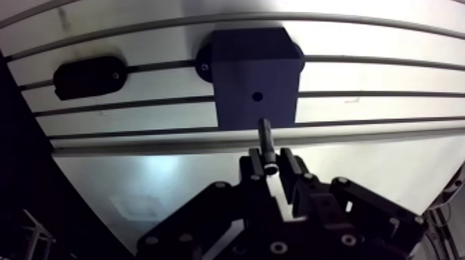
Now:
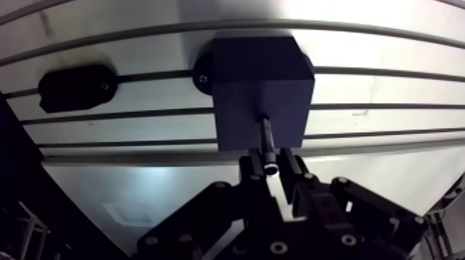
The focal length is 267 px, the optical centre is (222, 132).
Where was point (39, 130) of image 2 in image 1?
[51, 121]
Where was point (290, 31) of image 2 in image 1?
[282, 23]
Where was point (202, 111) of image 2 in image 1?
[204, 100]
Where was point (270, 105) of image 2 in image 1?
[263, 83]
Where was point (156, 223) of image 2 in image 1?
[159, 219]
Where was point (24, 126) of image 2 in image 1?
[37, 118]
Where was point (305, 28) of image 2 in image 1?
[295, 19]
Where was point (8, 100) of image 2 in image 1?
[23, 92]
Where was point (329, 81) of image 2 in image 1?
[319, 69]
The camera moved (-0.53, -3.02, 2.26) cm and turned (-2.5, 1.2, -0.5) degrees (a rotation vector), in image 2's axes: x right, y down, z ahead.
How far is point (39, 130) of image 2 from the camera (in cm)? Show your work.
Match in image 1: (51, 121)
Lens distortion: too large to triangulate
Depth by eye ≈ 31.4 cm
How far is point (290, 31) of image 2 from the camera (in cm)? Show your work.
Match in image 1: (282, 23)
Lens distortion: too large to triangulate
Depth by eye ≈ 22.3 cm
